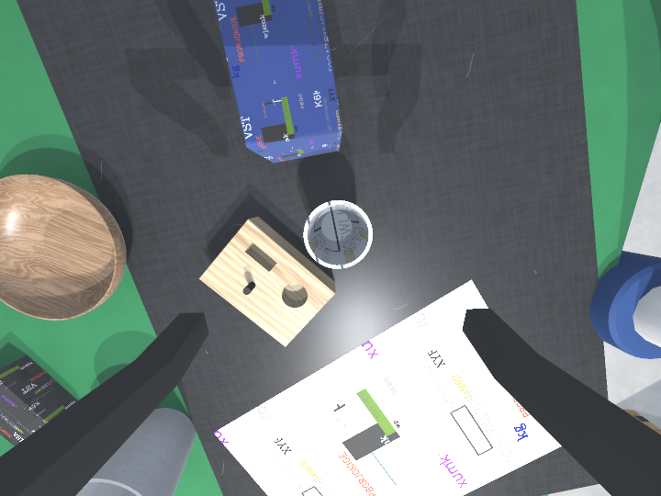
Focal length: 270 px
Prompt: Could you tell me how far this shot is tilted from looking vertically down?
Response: 11 degrees

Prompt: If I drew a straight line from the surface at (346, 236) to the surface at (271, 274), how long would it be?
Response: 7.1cm

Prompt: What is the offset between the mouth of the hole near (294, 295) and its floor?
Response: 1.6cm

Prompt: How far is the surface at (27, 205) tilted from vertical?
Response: 55 degrees

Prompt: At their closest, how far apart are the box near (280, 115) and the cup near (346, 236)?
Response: 3.8cm

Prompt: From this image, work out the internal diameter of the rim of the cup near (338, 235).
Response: 4.0cm

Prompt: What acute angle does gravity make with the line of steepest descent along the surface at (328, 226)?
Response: 90 degrees

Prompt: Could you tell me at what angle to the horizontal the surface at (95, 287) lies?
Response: 30 degrees

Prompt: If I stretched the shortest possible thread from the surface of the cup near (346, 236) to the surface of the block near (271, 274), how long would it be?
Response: 1.7cm

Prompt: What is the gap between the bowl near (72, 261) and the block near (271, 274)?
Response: 6.3cm

